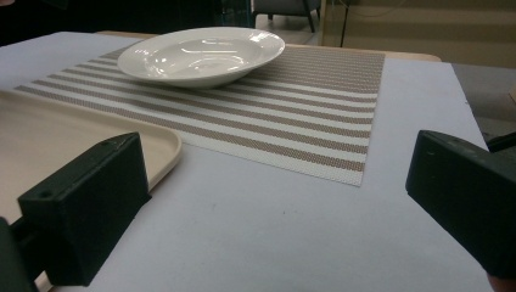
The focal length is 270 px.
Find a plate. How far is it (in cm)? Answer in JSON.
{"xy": [201, 55], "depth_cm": 40.2}
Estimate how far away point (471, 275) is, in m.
0.132
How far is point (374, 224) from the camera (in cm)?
15.9
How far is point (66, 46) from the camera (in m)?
0.519
